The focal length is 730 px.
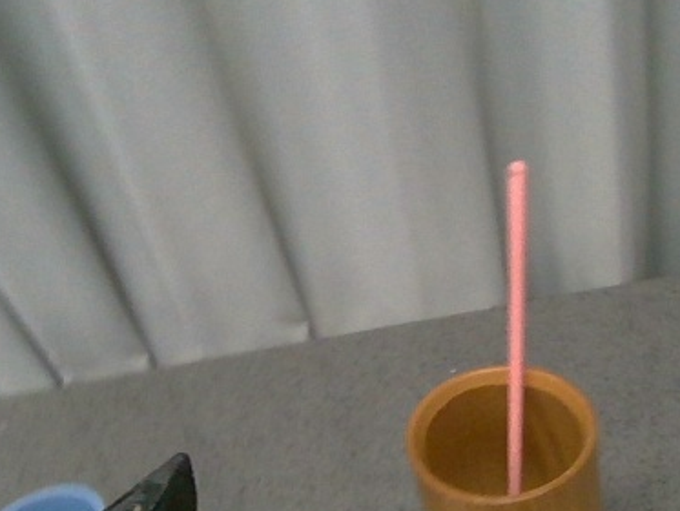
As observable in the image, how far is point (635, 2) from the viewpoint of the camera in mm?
523

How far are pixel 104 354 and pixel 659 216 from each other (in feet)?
1.63

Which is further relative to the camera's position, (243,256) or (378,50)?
(243,256)

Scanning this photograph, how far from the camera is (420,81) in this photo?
0.51 metres

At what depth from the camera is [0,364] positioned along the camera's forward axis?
2.121 feet

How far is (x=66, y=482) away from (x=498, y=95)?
432mm

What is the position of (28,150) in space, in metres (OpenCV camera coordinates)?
(-0.221, -0.074, 0.550)

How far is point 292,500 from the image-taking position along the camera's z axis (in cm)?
46.9

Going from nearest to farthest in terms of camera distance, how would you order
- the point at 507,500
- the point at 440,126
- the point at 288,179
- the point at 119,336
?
the point at 507,500 → the point at 440,126 → the point at 288,179 → the point at 119,336

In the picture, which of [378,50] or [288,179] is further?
[288,179]

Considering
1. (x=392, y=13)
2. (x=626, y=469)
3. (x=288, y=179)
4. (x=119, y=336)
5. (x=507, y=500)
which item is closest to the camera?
(x=507, y=500)

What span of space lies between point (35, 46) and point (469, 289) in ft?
1.20

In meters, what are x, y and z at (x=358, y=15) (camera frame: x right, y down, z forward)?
(0.013, -0.156, 0.488)

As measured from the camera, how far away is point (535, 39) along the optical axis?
52.3 centimetres

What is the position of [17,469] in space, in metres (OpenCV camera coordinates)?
(-0.244, 0.163, 0.566)

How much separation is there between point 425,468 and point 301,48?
12.73 inches

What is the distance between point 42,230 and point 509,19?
379mm

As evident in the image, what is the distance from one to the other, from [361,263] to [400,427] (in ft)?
0.50

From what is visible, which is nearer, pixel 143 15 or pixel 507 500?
pixel 507 500

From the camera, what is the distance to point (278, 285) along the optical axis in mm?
604

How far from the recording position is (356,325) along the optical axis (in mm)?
634

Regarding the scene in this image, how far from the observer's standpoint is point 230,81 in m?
0.54

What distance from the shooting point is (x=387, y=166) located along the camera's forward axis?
1.775ft
